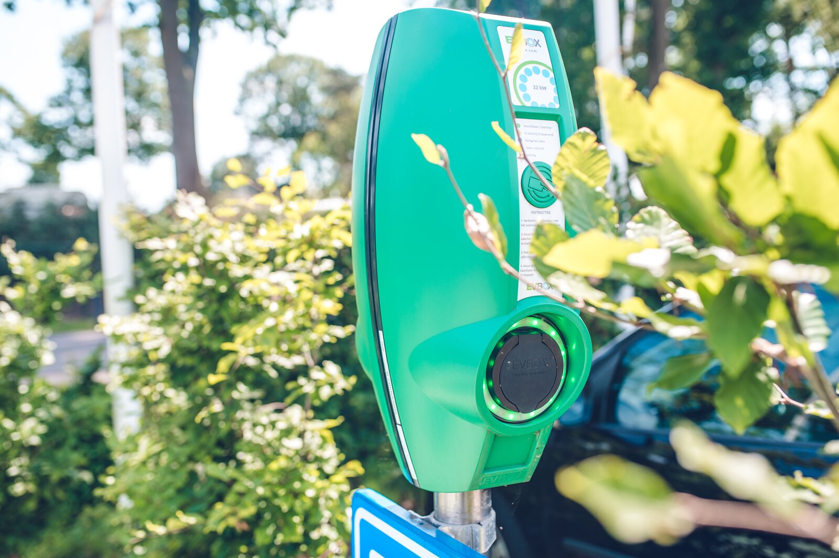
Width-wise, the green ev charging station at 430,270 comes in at twenty-six centimetres.
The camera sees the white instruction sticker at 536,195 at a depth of one hundred thirteen centimetres.
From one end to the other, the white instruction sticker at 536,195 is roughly twenty-two centimetres.
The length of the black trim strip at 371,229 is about sixty centimetres.
